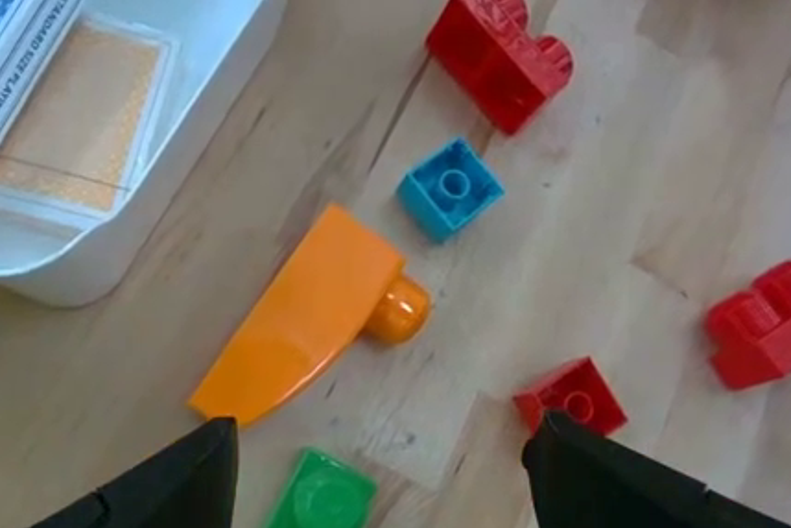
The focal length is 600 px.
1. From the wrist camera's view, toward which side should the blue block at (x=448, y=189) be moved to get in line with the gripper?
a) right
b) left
b
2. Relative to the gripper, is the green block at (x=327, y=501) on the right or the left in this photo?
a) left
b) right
a
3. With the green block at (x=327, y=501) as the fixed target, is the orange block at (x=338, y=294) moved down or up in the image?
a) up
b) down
b
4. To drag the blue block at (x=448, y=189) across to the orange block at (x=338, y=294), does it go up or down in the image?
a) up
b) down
b
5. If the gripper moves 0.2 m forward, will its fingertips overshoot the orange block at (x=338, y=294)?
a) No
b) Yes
b
